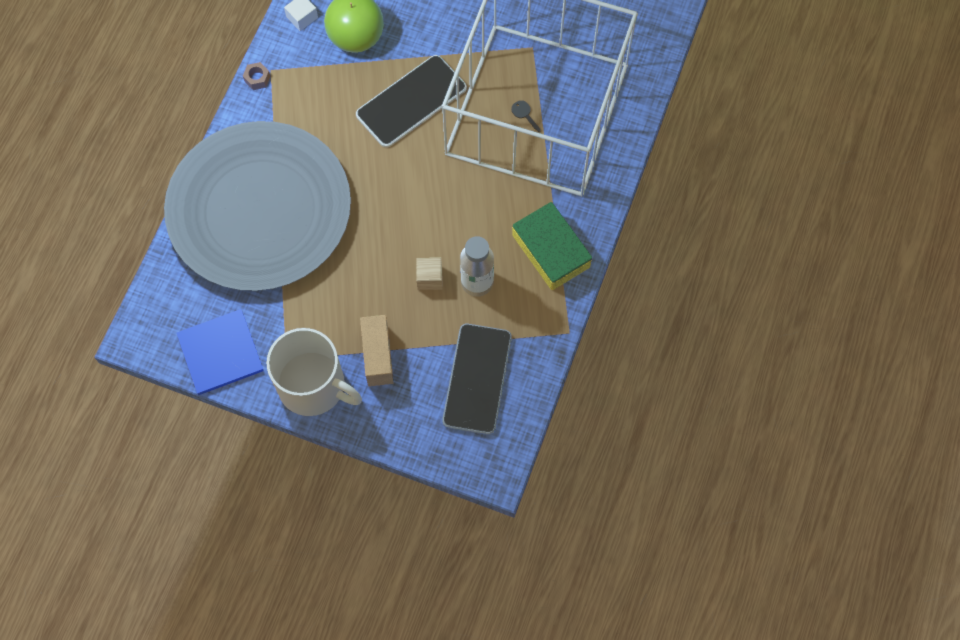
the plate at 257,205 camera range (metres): 1.9
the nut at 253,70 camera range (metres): 1.9
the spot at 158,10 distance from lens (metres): 2.7
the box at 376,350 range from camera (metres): 1.8
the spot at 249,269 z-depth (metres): 1.8
